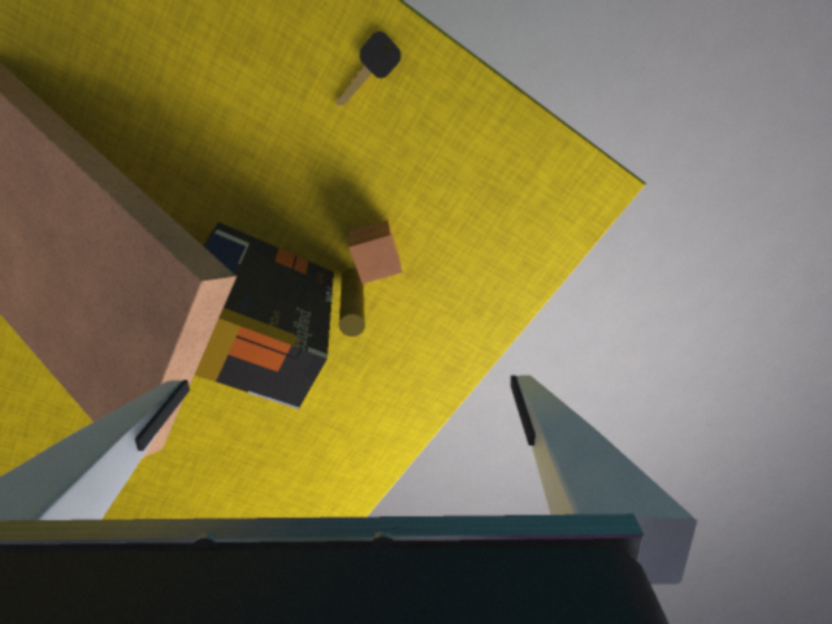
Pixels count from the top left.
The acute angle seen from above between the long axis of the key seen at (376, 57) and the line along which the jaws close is 43°.
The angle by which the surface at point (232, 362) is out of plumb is 90°.
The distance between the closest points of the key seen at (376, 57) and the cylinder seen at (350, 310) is 0.126 m.
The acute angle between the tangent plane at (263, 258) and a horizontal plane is 90°.
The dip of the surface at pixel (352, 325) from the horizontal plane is 0°.
